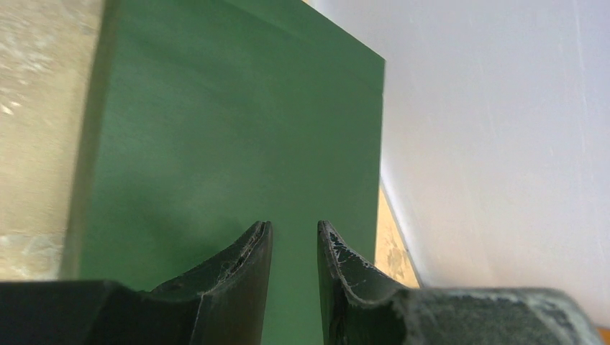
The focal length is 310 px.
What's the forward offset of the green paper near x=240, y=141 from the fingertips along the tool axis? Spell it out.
Seven centimetres
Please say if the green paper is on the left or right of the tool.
Left
